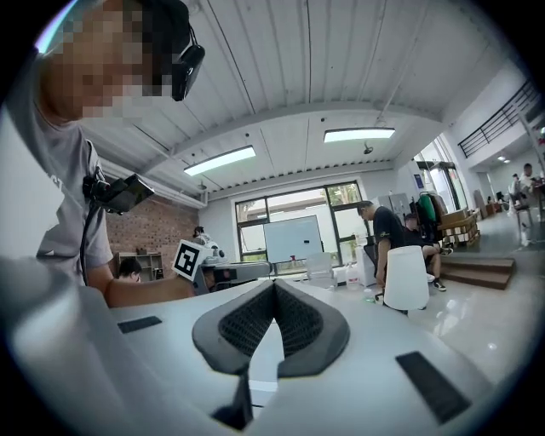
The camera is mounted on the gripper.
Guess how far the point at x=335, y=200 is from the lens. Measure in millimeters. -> 3195 millimeters
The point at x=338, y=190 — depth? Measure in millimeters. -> 3219 millimeters
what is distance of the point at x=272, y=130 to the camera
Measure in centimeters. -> 173 centimeters
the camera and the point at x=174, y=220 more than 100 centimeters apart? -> yes
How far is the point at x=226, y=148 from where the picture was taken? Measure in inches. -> 77 inches
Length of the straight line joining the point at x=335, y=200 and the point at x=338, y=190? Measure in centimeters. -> 30 centimeters
